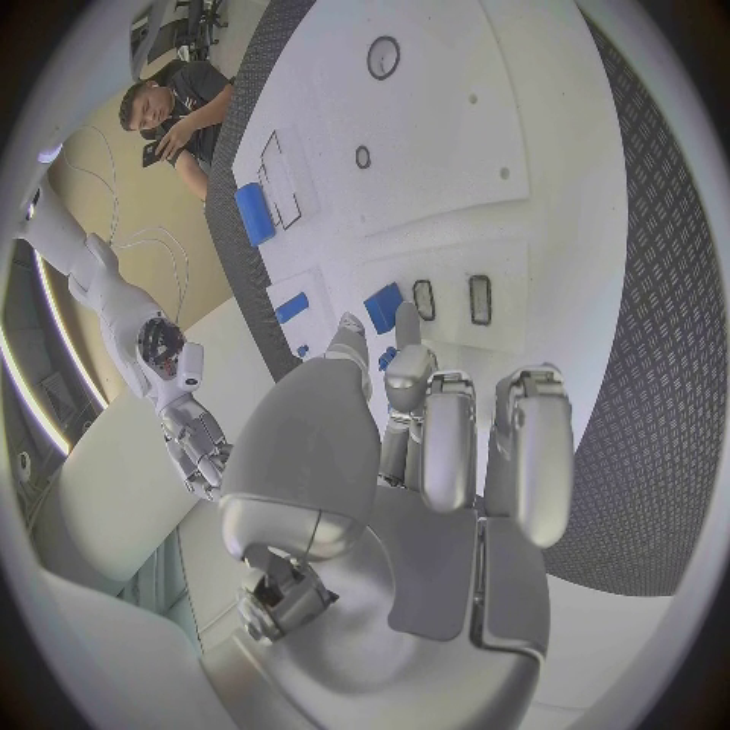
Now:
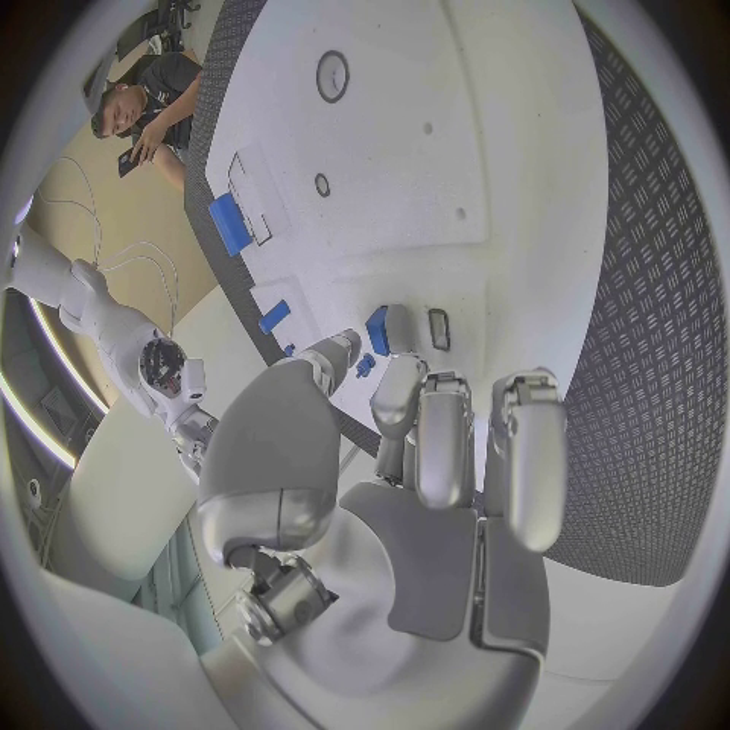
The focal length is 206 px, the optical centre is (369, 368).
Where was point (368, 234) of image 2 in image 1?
[409, 202]
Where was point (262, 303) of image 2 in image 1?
[277, 298]
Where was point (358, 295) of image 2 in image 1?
[389, 274]
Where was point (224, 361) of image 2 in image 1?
[229, 374]
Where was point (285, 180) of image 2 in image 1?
[320, 160]
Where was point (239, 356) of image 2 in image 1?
[245, 371]
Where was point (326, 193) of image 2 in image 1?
[366, 165]
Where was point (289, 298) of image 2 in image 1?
[309, 288]
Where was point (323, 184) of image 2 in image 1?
[363, 156]
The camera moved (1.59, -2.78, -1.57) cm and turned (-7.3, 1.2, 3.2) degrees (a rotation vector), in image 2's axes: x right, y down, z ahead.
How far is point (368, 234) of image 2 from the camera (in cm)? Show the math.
Match in image 1: (409, 202)
Lens distortion: too large to triangulate
Depth by eye ≈ 10.5 cm
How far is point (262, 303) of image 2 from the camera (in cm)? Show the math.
Match in image 1: (277, 298)
Lens distortion: too large to triangulate
Depth by eye ≈ 27.3 cm
